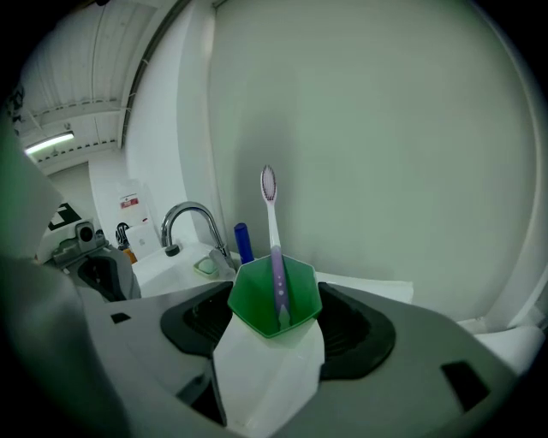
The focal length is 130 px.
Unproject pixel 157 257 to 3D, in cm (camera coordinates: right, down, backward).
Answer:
(-59.9, 19.7, -52.0)

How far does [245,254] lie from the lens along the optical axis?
0.292 metres

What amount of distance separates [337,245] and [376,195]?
19.5cm

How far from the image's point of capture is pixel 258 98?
35.9 cm

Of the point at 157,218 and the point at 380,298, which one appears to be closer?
the point at 380,298

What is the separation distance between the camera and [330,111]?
28.1cm

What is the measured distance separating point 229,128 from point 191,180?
0.273 m

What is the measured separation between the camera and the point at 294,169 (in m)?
0.391

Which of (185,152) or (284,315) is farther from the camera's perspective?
(185,152)

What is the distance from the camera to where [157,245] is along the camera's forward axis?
3.503 feet

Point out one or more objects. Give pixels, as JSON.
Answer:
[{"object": "toothbrush", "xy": [272, 232]}, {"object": "cup", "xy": [270, 300]}]

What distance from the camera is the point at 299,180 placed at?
0.396 m

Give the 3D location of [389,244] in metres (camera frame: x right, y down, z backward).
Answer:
(0.344, 0.076, -0.309)

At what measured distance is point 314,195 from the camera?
0.387 meters

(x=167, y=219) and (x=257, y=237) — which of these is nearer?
(x=167, y=219)

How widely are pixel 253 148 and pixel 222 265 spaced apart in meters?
0.403

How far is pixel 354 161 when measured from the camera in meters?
0.299

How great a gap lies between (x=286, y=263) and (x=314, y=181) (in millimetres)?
330
